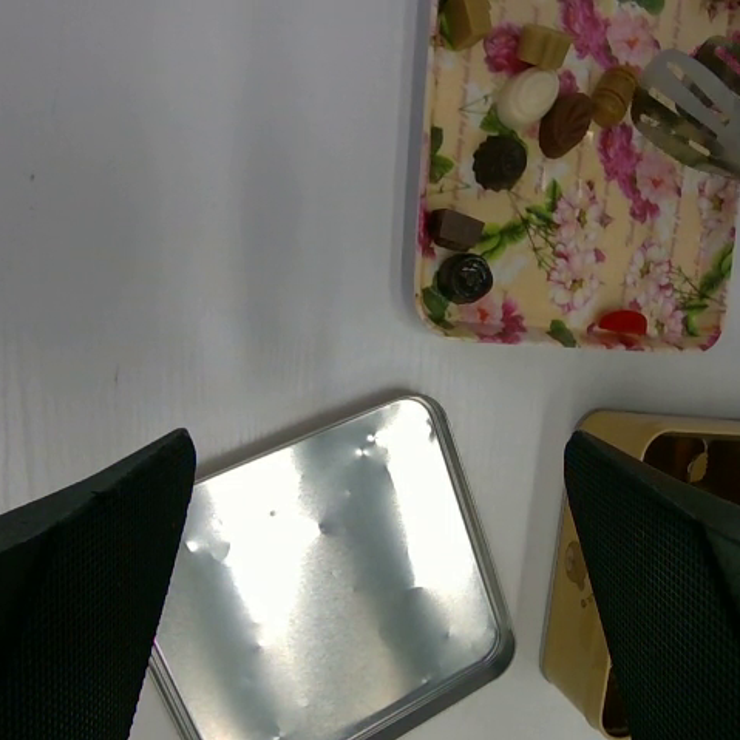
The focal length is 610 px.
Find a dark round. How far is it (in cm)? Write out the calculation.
Position in the image: (464, 278)
Edges: (438, 284), (491, 273)
Size in pixels = sqrt((491 - 438)^2 + (284 - 273)^2) = 54 px
Real size: about 2.9 cm
Depth = focal length * real size / size in pixels = 610 * 2.9 / 54 = 32.8 cm
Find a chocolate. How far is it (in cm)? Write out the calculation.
Position in the image: (502, 155)
Edges: (499, 135), (499, 190)
Size in pixels = 190 - 135 = 55 px
Real size: about 2.9 cm
Depth = focal length * real size / size in pixels = 610 * 2.9 / 55 = 32.2 cm
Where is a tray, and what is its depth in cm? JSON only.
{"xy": [334, 609], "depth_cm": 32.9}
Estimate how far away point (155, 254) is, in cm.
28.0
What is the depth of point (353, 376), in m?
0.32
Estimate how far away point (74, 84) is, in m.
0.26
